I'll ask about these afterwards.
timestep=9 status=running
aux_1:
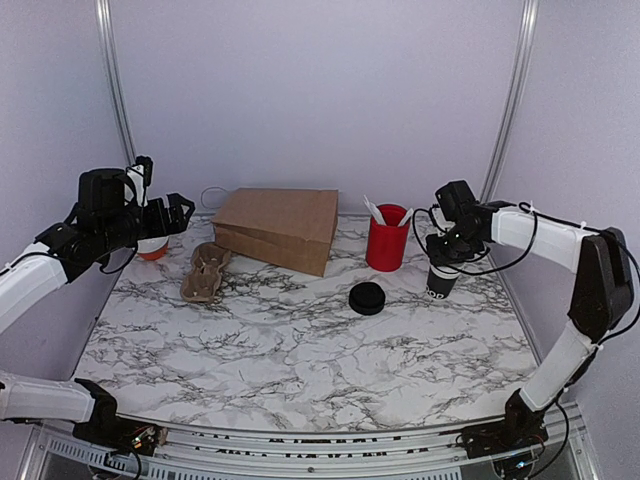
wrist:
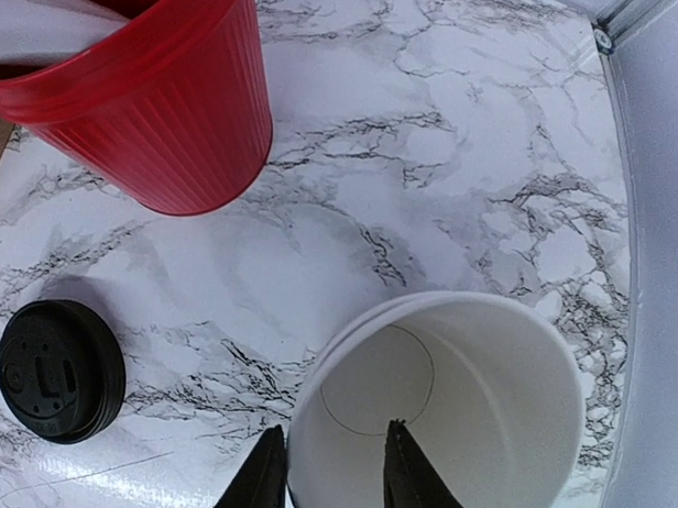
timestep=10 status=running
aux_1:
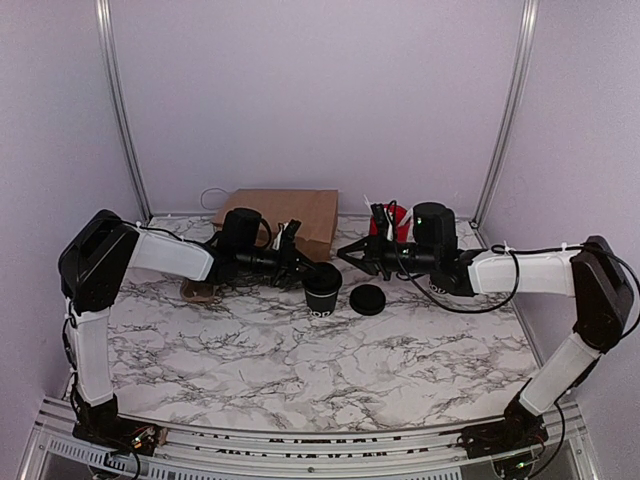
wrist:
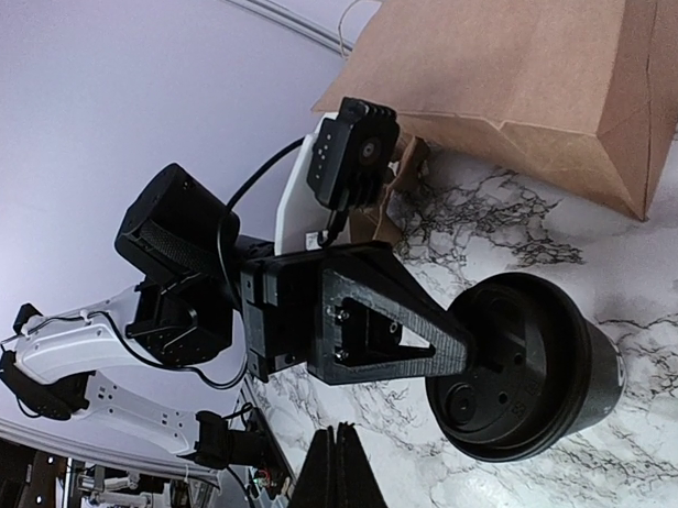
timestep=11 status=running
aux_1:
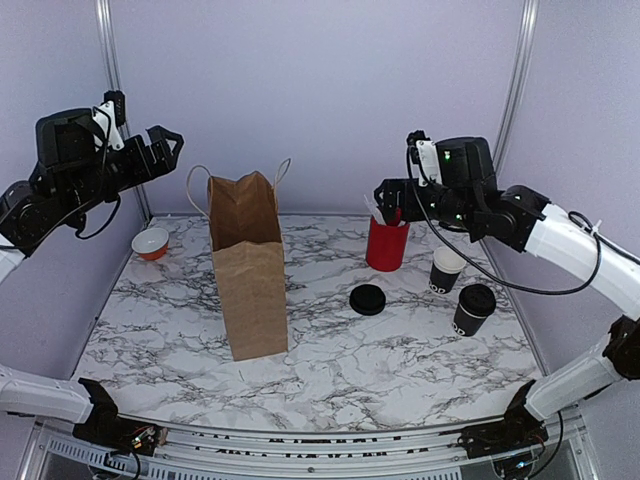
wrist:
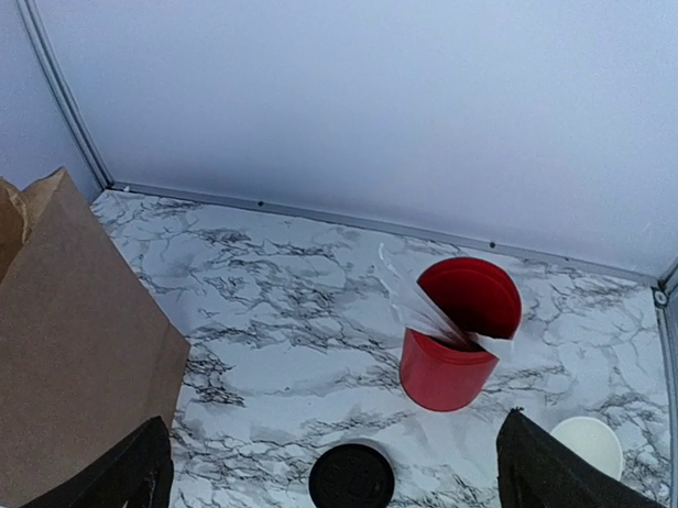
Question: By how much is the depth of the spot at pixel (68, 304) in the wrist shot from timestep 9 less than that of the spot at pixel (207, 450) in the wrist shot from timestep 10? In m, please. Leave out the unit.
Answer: 0.311

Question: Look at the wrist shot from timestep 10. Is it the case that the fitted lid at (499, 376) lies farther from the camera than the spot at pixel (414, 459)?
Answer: No

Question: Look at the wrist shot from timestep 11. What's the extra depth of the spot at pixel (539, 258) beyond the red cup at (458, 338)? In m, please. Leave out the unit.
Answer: 0.214

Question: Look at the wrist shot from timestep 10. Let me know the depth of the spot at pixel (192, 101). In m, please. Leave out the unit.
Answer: 0.646

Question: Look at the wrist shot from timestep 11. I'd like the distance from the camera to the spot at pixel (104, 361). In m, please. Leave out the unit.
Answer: 0.282

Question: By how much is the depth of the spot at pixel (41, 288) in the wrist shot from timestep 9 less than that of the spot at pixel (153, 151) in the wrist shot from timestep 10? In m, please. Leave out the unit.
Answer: 0.431

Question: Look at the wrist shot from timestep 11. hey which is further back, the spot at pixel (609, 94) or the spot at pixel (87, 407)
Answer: spot at pixel (609, 94)

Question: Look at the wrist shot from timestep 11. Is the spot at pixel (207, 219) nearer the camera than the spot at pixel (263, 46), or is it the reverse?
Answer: spot at pixel (263, 46)

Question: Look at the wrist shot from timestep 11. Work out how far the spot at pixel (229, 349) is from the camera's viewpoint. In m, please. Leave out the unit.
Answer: 0.478

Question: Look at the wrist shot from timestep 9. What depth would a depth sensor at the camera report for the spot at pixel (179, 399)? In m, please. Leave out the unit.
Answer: 0.200

